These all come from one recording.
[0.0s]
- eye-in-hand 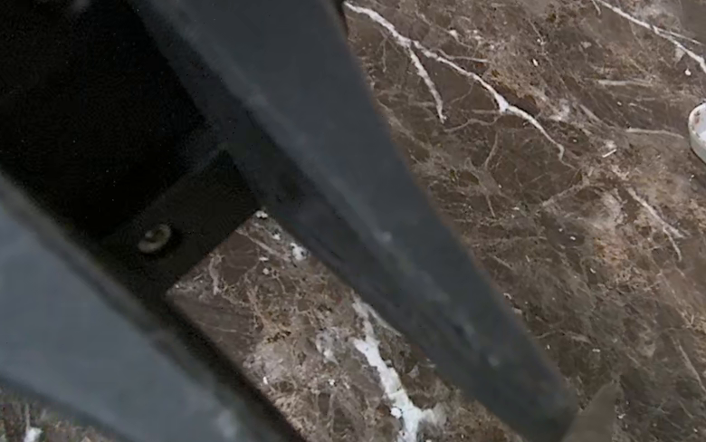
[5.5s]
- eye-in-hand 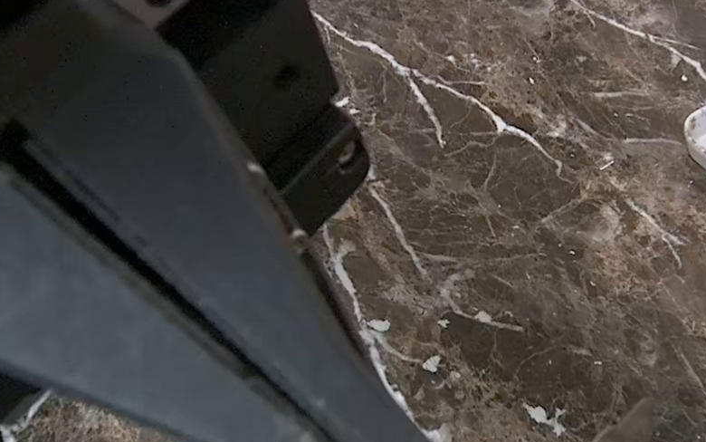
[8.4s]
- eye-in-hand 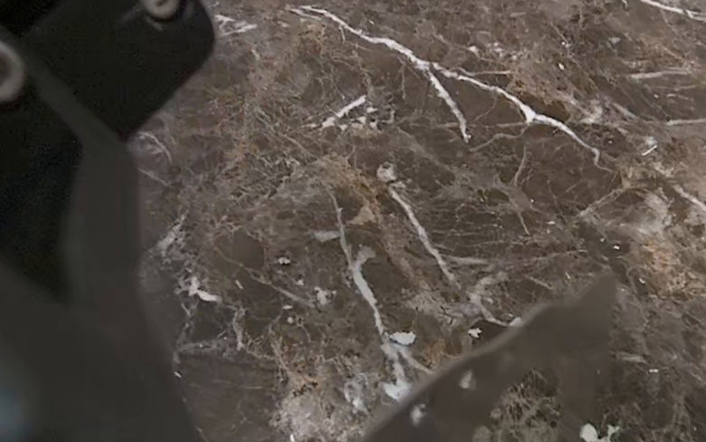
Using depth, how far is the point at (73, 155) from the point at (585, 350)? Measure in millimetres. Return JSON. {"value_mm": 235}
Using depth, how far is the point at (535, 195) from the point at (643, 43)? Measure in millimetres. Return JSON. {"value_mm": 168}
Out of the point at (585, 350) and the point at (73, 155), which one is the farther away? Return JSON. {"value": "point at (585, 350)"}
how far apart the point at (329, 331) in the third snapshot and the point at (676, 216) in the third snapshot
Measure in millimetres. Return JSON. {"value_mm": 197}
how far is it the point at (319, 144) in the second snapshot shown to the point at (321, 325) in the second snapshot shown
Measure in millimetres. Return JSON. {"value_mm": 64}
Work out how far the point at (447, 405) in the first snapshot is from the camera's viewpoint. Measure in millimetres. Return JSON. {"value_mm": 291}
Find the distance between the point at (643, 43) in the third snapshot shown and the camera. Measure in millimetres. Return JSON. {"value_mm": 422}
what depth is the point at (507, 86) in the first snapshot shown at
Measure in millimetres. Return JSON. {"value_mm": 444}
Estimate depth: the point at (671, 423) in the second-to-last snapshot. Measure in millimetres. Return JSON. {"value_mm": 270}
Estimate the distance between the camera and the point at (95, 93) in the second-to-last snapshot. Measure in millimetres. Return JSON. {"value_mm": 93}
